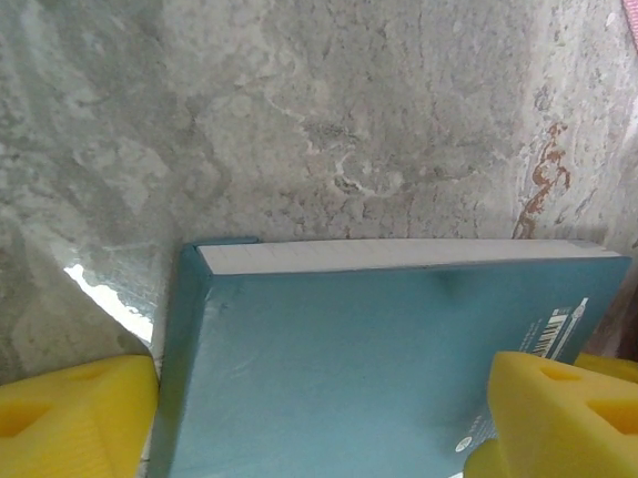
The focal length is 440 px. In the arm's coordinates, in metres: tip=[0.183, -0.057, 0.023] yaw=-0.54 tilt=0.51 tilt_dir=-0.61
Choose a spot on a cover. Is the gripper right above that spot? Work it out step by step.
Cover: pixel (376, 367)
Where the gripper would land: (317, 372)
Error right in the picture ≈ 0.016 m
Error up in the picture ≈ -0.007 m
Picture right, in the arm's axes = (cos(yaw), sin(yaw)) = (cos(-0.54), sin(-0.54)) = (0.858, -0.514)
Picture up, in the arm's axes = (-sin(yaw), cos(yaw)) = (0.514, 0.858)
Move = error right * picture right + error up * picture up = 0.016 * (0.858, -0.514) + (-0.007) * (0.514, 0.858) = (0.010, -0.014) m
Goal = tip + move = (0.183, -0.057) + (0.010, -0.014) = (0.193, -0.071) m
Distance to move = sqrt(0.010^2 + (-0.014)^2) = 0.017 m
Lined up (within 0.02 m)? 0.017 < 0.02, so yes
